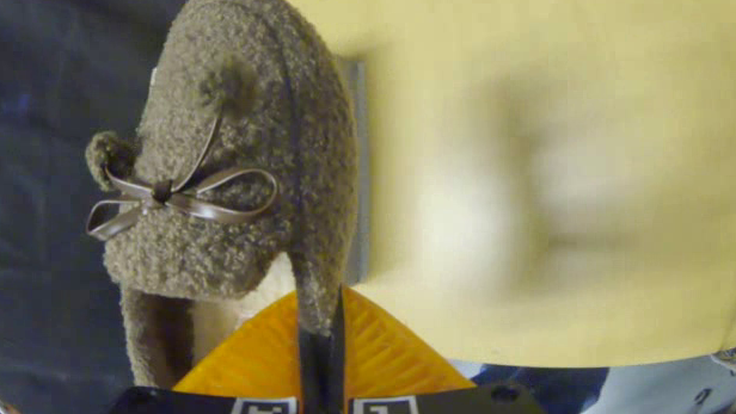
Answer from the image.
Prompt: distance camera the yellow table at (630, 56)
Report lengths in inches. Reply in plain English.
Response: I'd say 10.0 inches.

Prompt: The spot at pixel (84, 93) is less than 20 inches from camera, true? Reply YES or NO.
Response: NO

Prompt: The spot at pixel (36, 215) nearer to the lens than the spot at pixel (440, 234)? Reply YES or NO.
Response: NO

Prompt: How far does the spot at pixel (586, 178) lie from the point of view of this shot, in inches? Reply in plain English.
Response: Roughly 11.5 inches.

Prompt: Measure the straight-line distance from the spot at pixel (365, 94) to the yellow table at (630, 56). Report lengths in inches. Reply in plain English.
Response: Straight line: 11.2 inches.

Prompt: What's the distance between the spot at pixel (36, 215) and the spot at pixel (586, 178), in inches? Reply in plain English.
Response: About 37.7 inches, straight-line.

